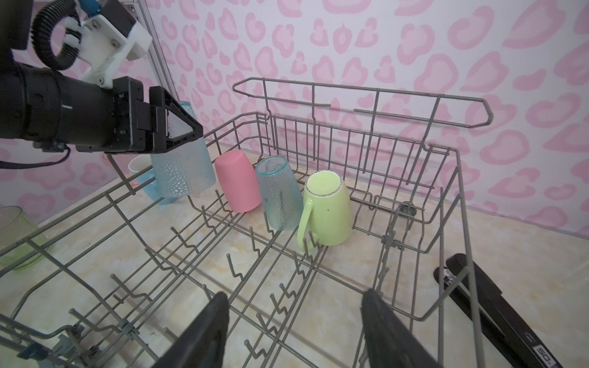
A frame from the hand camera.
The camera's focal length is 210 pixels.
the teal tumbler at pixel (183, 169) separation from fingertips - 9.9 in
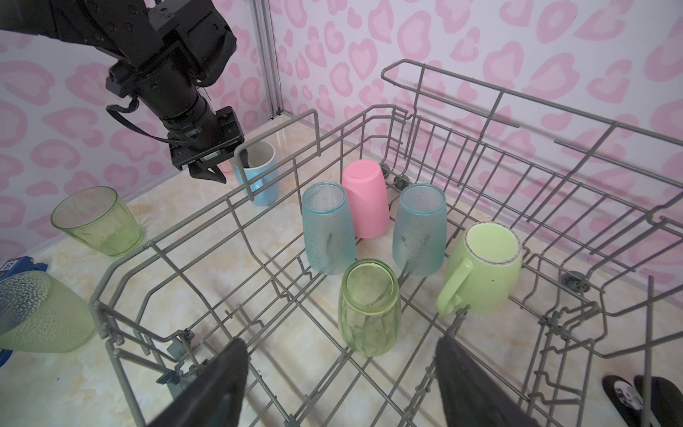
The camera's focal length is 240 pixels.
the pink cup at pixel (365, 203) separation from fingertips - 10.9 in
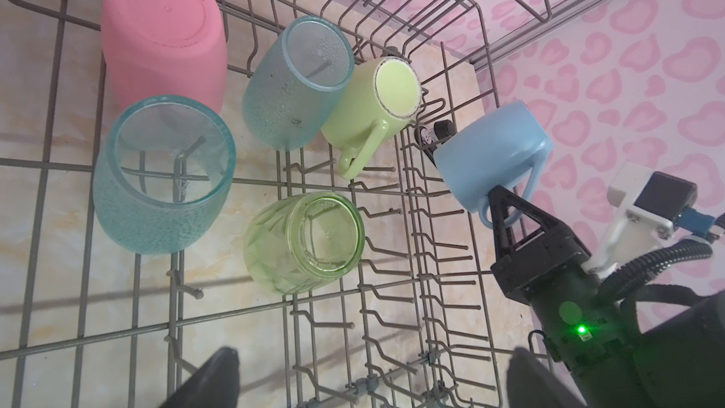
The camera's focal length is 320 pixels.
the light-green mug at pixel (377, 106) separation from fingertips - 9.1 in
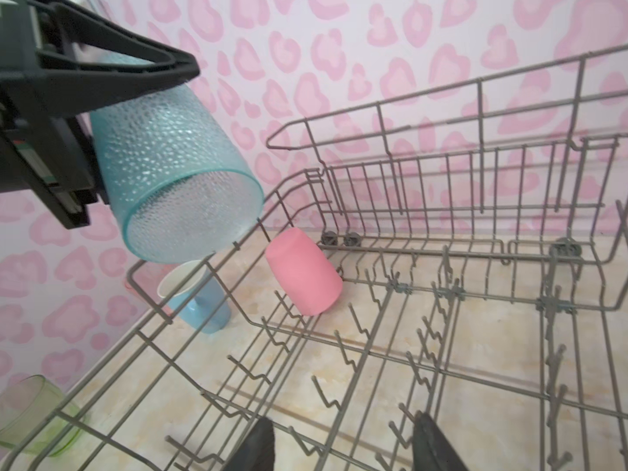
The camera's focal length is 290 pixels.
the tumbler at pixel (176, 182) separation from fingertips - 5.2 in
